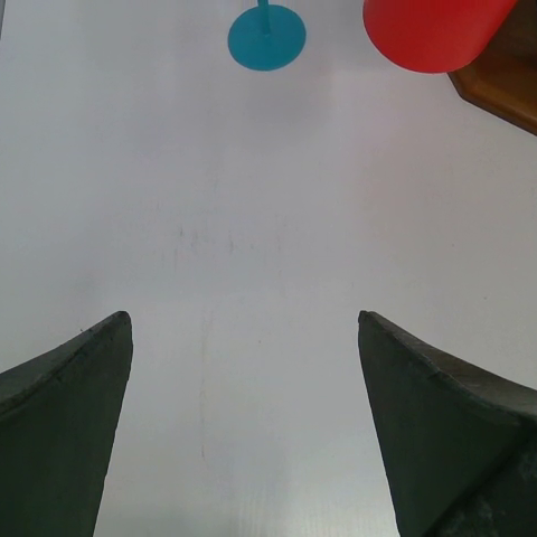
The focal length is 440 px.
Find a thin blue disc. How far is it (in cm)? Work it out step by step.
Location: (258, 50)
Edge pixels: (228, 44), (305, 32)
Size in pixels = sqrt((305 - 228)**2 + (44 - 32)**2) = 78 px
Real size ~ 7.5 cm
Distance = focal length * real size / size in pixels = 440 * 7.5 / 78 = 42.3 cm
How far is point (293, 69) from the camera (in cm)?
40.7
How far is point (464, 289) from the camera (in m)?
0.342
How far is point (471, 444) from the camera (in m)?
0.074
